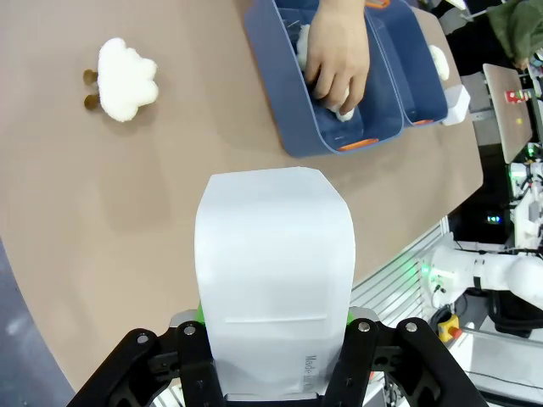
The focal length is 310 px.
The camera sees the held clock at 273,271 at a depth of 0.09 metres.
The camera's distance to pixel 285,140 comes out to 0.44 metres.
Comparing how far pixel 239,218 and pixel 41,363 are from the camera, the farther is pixel 41,363.
Relative to the camera, pixel 257,246 sits at a depth of 0.08 metres.
The nearer to the camera, of pixel 187,358 and pixel 153,30, is pixel 187,358.
